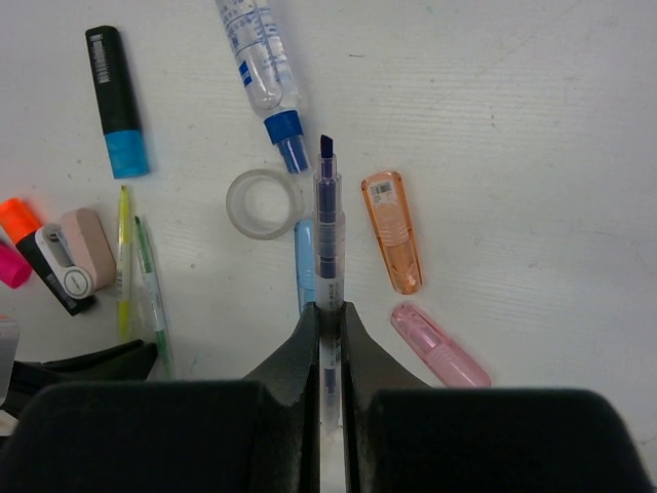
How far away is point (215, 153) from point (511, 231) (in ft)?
0.71

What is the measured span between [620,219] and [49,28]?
424 millimetres

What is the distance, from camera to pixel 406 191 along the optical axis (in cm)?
27.5

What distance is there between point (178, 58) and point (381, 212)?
0.18m

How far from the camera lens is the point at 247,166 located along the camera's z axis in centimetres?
29.2

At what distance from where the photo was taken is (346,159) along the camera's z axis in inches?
10.94

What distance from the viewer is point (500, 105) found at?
0.25 m

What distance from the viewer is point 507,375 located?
0.29 metres

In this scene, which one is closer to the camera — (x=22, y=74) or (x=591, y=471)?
(x=591, y=471)

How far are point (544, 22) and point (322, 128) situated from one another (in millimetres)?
150

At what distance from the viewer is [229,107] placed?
28.6 centimetres

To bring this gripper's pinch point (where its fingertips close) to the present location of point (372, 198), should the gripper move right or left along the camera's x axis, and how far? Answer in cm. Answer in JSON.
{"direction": "right", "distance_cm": 2.5}

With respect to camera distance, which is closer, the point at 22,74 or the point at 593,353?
the point at 593,353

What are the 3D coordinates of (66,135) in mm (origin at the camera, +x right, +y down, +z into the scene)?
(-213, -93, 314)

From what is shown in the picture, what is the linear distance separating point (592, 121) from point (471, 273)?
119mm

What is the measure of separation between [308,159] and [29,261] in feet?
0.82

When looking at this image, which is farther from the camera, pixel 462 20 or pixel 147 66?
pixel 147 66

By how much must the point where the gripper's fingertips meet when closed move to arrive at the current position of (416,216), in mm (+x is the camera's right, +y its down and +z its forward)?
(56, -43, 127)

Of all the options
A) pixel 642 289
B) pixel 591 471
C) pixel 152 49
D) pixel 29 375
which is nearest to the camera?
pixel 591 471

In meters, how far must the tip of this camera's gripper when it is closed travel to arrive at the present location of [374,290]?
0.15

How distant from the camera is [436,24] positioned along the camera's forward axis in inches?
9.89

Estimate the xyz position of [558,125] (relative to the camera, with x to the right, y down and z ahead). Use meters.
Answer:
(0.139, -0.079, 0.250)

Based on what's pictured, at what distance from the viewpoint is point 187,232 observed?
0.31 m

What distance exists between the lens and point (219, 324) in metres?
0.32

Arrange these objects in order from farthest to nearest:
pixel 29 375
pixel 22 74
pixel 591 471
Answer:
pixel 22 74, pixel 29 375, pixel 591 471

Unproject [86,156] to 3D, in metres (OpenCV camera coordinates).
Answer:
(-0.197, -0.076, 0.314)

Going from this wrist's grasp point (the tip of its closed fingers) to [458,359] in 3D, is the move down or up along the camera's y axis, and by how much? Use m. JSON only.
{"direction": "down", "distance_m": 0.057}
